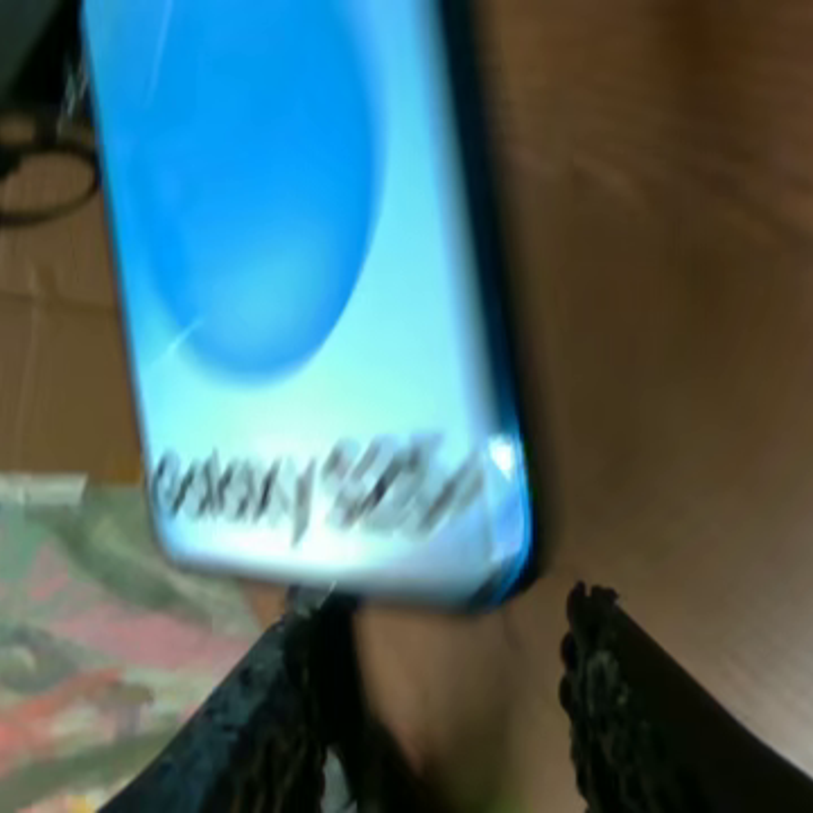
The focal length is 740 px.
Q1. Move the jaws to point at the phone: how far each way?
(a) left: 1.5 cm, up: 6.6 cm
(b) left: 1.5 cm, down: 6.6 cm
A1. (a) left: 1.5 cm, up: 6.6 cm

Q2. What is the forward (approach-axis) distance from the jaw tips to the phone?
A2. 1.8 cm

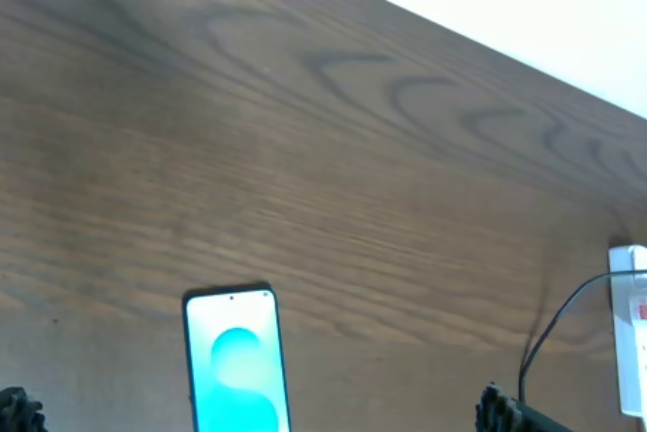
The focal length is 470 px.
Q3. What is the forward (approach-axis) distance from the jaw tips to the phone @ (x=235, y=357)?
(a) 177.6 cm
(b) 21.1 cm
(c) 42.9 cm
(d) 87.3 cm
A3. (b) 21.1 cm

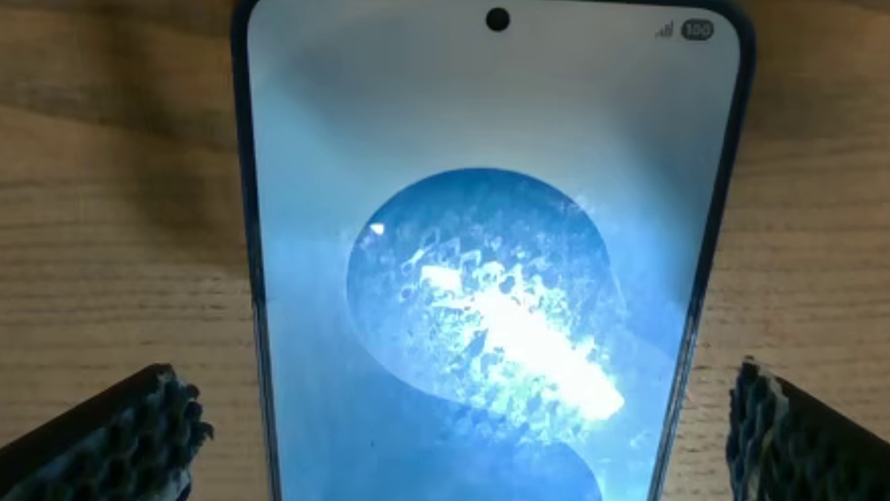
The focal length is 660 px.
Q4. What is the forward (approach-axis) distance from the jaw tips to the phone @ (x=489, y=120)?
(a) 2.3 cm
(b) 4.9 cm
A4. (a) 2.3 cm

